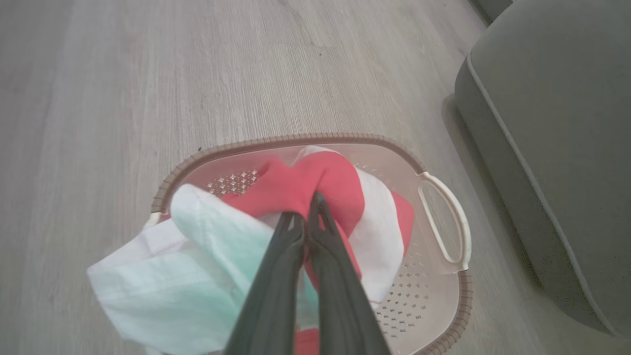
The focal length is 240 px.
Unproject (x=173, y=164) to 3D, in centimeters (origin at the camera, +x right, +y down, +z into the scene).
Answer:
(-21.4, -0.7, 36.5)

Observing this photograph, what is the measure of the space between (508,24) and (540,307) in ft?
1.77

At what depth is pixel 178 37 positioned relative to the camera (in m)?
0.47

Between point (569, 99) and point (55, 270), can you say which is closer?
point (55, 270)

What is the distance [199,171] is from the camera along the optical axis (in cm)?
22.5

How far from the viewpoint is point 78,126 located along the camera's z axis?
34.8 centimetres

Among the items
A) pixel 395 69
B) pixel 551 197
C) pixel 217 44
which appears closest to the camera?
pixel 551 197

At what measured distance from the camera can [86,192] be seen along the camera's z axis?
0.32 m

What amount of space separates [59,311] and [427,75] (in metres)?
0.82

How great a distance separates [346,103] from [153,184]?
38.5cm

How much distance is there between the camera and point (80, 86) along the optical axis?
373mm

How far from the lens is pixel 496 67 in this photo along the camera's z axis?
0.44 meters

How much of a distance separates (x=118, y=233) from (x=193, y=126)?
0.622 feet

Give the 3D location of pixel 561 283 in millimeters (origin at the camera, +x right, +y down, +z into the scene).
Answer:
(418, 192, 378)

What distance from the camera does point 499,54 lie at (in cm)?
42.9

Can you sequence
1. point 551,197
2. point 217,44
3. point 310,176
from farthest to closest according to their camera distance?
point 217,44 > point 551,197 > point 310,176

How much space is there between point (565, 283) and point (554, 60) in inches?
14.19

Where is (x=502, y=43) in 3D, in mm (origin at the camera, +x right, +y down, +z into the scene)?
(346, -231, 424)

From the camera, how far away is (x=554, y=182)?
1.210ft

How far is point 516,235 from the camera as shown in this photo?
1.604 feet

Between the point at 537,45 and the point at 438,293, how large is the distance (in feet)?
1.39

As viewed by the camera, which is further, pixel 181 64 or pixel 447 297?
pixel 181 64

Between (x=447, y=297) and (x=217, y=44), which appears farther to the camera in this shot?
(x=217, y=44)
